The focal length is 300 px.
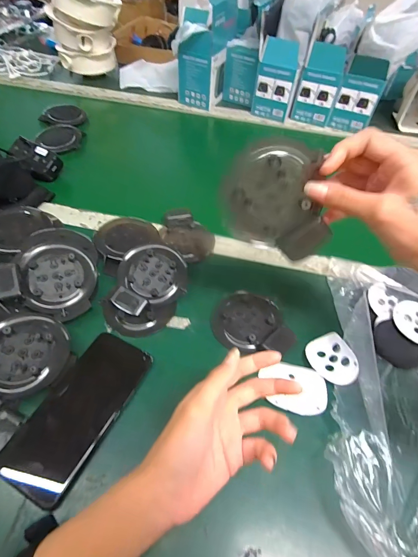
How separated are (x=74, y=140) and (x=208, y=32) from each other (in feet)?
1.171

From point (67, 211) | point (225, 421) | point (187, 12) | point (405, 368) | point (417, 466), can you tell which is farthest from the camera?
point (187, 12)

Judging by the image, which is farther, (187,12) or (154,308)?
(187,12)

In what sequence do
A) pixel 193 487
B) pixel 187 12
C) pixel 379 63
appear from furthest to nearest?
pixel 187 12 → pixel 379 63 → pixel 193 487

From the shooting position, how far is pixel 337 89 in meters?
0.647

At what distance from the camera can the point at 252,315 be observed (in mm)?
383

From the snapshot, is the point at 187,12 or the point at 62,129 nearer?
the point at 62,129

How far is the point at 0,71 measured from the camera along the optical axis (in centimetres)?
79.3

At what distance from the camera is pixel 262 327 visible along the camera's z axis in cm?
37.2

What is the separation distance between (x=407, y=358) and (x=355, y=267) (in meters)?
0.126

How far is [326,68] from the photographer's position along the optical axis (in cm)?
62.7

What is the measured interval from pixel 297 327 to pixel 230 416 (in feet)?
0.558

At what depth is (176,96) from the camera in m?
0.757

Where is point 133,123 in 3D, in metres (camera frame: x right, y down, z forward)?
(-0.215, -0.438, 0.852)

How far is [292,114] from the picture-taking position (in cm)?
71.4

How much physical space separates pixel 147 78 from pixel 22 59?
376mm

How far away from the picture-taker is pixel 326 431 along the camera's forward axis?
0.306 m

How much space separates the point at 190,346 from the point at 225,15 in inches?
27.95

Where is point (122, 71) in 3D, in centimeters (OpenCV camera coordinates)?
(-22.0, -52.8, 76.9)

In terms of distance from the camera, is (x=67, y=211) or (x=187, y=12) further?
(x=187, y=12)

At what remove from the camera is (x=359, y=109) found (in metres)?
0.662

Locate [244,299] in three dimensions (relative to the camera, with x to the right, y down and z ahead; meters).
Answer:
(0.047, 0.028, 0.391)

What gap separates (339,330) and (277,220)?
18.8 cm
